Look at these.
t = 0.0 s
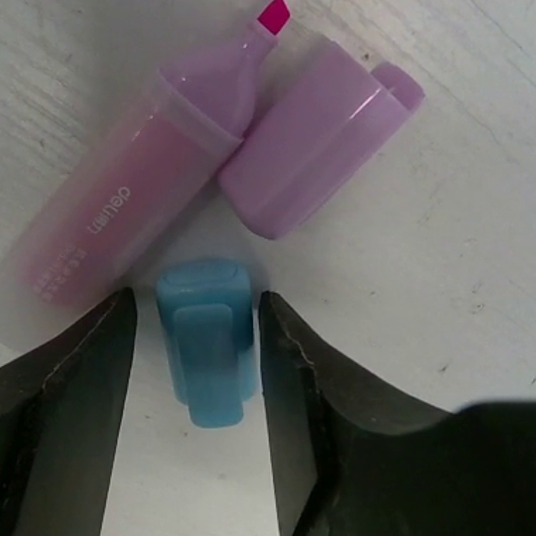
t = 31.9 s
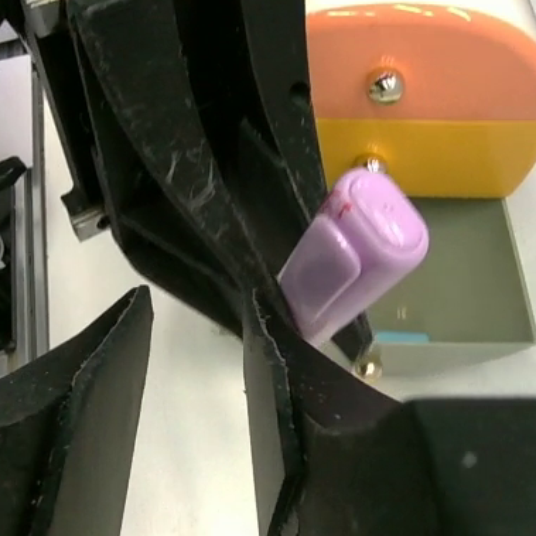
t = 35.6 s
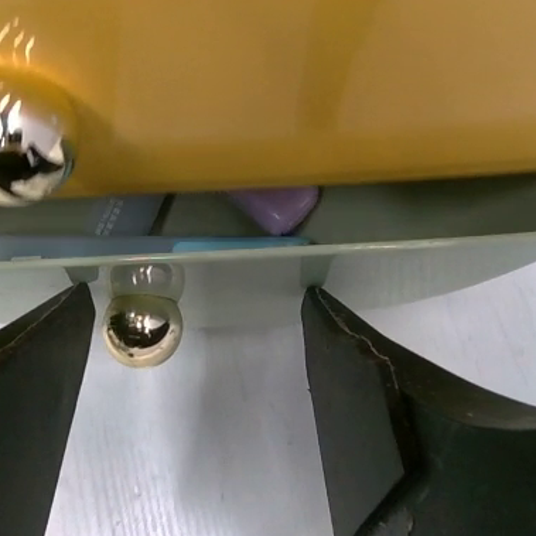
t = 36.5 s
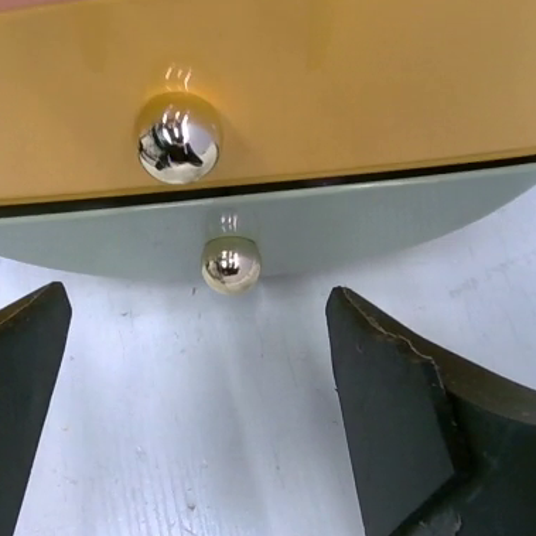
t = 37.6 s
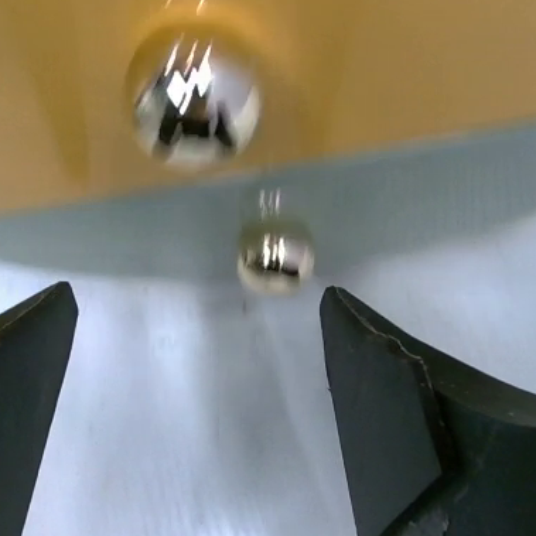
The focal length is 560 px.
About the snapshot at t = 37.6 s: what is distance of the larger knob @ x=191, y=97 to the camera 91 millimetres
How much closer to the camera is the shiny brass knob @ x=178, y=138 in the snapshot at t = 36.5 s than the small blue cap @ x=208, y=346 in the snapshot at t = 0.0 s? 21 millimetres
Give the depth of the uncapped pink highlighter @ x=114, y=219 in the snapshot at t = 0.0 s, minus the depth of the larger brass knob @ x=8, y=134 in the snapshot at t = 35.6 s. 37 millimetres
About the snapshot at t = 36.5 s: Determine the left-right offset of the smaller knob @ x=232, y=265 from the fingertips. right by 10 millimetres
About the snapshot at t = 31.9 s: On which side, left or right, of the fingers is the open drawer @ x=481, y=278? right
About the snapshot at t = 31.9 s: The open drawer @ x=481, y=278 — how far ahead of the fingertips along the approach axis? 159 millimetres
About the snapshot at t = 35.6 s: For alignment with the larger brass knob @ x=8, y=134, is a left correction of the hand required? yes
